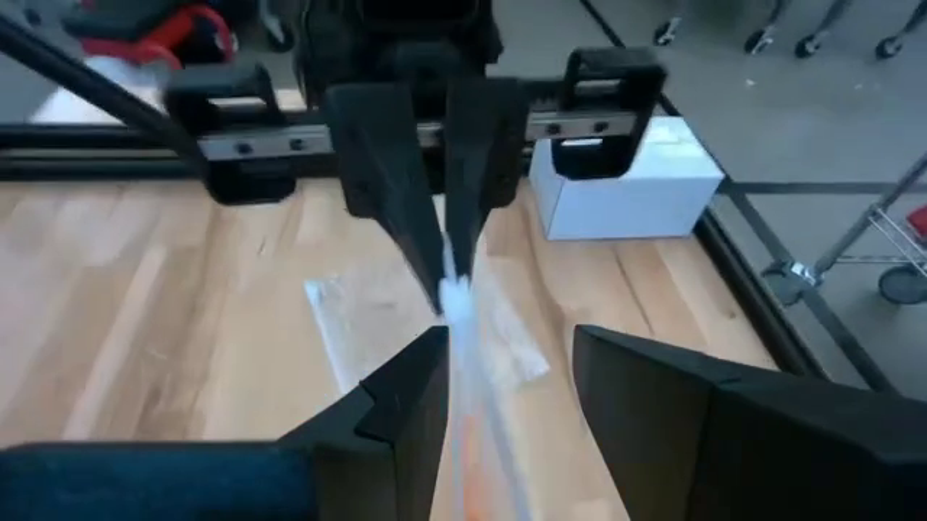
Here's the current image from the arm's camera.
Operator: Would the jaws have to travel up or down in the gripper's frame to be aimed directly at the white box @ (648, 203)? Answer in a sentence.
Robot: In the tool frame, pointing straight at the white box @ (648, 203) requires the gripper to move down.
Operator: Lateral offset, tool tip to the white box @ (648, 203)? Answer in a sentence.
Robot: To be in line with the white box, the fingertips should slide 16.3 cm right.
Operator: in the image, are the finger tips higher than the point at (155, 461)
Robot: Yes.
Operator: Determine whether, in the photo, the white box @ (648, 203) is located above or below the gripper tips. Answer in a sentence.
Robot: The white box @ (648, 203) appears above the gripper tips in the photo.
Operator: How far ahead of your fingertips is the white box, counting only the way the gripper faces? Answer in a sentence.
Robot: Along where the gripper points, the separation between its tips and the white box is 34.5 cm.
